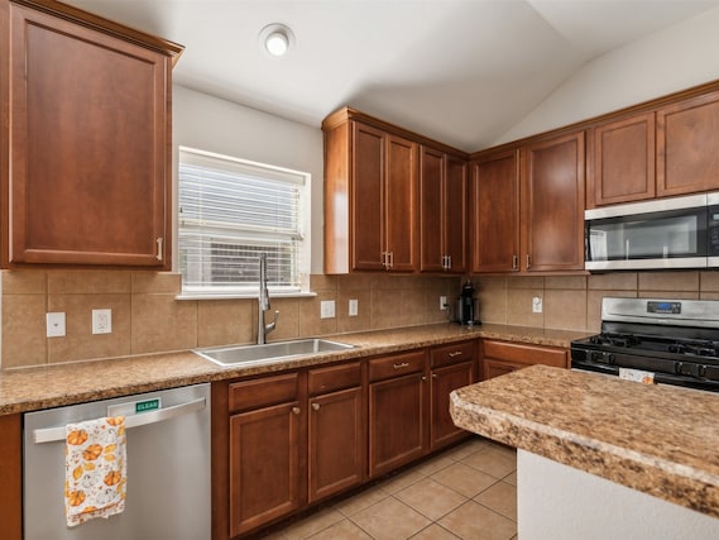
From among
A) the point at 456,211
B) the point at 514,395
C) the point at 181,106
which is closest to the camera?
the point at 514,395

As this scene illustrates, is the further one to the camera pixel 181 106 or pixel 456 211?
pixel 456 211

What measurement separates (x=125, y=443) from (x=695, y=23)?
12.6 ft

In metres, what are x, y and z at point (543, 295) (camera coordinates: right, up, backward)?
(1.52, -0.21, -3.26)

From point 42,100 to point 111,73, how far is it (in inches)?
11.7

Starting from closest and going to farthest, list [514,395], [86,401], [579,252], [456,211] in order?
[514,395] → [86,401] → [579,252] → [456,211]

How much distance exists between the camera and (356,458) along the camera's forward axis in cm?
232

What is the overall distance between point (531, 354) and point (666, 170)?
1408 mm

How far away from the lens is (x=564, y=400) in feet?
2.56

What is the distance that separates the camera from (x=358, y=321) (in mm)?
3039

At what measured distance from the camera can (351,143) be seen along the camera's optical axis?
2.65 metres

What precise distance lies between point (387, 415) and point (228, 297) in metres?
1.20

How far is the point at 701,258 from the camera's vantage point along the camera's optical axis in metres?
2.17

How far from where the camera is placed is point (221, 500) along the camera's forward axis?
182cm

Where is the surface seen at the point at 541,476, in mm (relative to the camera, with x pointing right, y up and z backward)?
(382, -431, -831)

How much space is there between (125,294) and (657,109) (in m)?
3.24

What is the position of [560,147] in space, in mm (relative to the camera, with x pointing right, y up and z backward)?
(1456, 888, -2867)

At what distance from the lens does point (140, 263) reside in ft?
6.05

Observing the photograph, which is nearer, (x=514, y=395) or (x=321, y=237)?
(x=514, y=395)

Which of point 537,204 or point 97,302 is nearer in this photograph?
point 97,302

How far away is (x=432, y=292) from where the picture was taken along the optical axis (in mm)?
3585

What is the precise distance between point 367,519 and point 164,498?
3.47ft

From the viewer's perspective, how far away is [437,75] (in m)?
2.69
